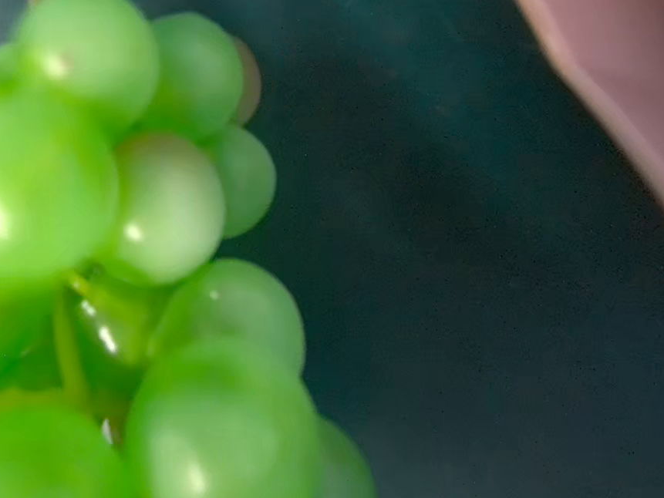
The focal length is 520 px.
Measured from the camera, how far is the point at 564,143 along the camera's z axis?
0.460 feet

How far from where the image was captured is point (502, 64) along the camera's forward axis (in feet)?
0.447

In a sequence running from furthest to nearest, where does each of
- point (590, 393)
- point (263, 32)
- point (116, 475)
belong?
point (590, 393)
point (263, 32)
point (116, 475)

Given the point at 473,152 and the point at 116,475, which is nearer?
the point at 116,475

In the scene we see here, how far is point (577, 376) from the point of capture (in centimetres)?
14.6

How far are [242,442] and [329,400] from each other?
0.255ft

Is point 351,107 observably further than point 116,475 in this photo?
Yes

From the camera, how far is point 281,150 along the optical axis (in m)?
0.130

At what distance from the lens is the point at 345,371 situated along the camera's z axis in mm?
137

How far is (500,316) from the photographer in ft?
0.465

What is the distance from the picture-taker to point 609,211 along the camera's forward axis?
14.3 cm

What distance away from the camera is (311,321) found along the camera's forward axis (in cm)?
13.5

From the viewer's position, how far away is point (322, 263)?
0.134 meters

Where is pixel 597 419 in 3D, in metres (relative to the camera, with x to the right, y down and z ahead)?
(0.056, 0.035, 0.148)

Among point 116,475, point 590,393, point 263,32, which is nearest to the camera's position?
point 116,475

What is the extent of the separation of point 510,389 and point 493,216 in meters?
0.038

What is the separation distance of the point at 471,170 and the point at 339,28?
45 millimetres

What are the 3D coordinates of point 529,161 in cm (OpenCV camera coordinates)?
(4.3, -2.0, 14.0)

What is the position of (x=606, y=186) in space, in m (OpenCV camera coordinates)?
(0.059, -0.015, 0.143)

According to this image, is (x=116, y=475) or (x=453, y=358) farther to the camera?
(x=453, y=358)

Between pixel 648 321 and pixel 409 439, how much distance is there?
59mm

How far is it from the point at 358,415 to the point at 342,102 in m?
0.072

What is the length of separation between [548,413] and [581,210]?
0.045 meters
